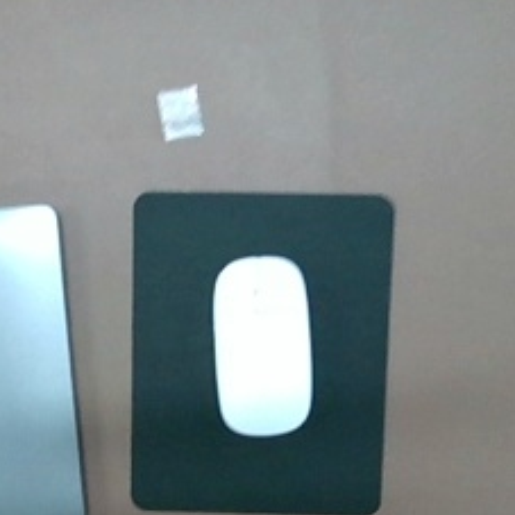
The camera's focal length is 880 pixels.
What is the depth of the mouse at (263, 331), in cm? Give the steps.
Actual size ≈ 11.6 cm
Edges: (263, 255), (263, 436)
Size in the image = 436 - 255 = 181 px
Depth = focal length · actual size / size in the image = 880 · 11.6 / 181 = 56.4 cm
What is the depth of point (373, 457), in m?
0.56
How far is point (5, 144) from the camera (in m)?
0.55
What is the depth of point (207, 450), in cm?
56.9
